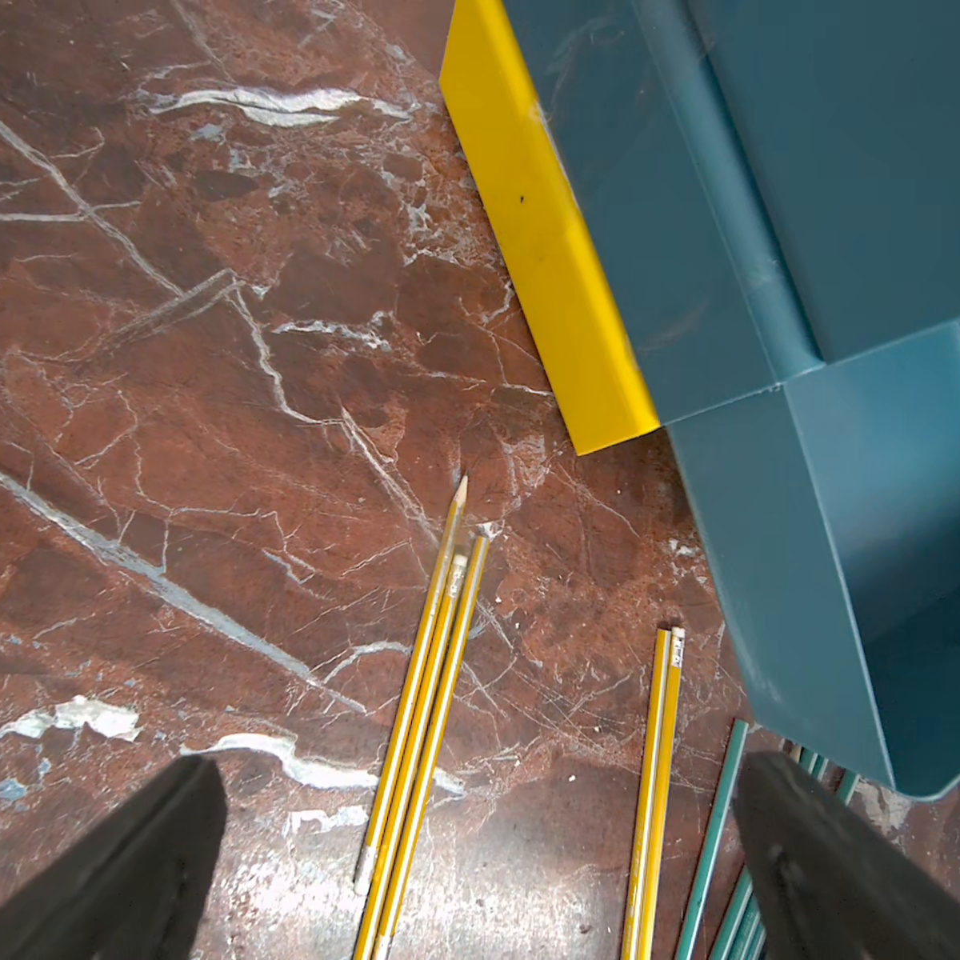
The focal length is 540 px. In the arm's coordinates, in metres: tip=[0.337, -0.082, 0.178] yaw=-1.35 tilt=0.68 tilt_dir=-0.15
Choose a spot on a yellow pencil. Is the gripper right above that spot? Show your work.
Yellow pencil: at (404, 725)
Where the gripper would land: (379, 648)
Gap right in the image ≈ 0.012 m
Gap up in the image ≈ -0.031 m
Image right, in the arm's axes = (cos(yaw), sin(yaw)) = (cos(-1.35), sin(-1.35)) = (0.219, -0.976)
Image up, in the arm's axes = (-sin(yaw), cos(yaw)) = (0.976, 0.219)
Move = gap right × image right + gap up × image up = 0.012 × (0.219, -0.976) + (-0.031) × (0.976, 0.219) = (-0.028, -0.019) m
Goal = tip + move = (0.337, -0.082) + (-0.028, -0.019) = (0.309, -0.101) m
Distance to move = √((-0.028)² + (-0.019)²) = 0.034 m
Lined up (within 0.02 m)? 0.034 ≥ 0.02, so no
